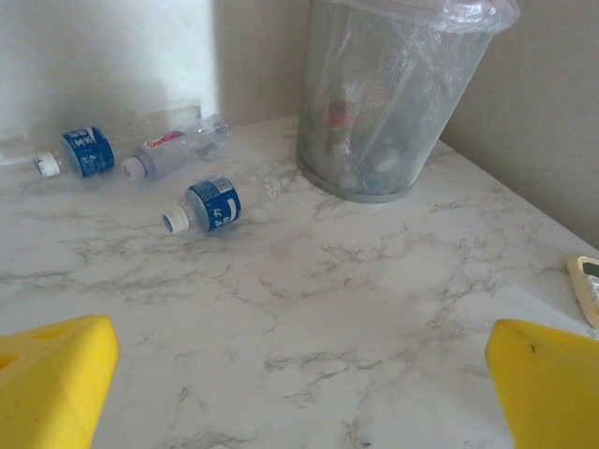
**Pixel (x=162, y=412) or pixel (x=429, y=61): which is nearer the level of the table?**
pixel (x=162, y=412)

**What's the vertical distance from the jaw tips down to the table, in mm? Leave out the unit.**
274

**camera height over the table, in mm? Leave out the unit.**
360

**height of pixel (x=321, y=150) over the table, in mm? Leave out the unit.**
67

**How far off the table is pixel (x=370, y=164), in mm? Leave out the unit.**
72

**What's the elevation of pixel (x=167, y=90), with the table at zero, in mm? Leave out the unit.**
85

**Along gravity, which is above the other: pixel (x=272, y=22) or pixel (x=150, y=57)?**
pixel (x=272, y=22)

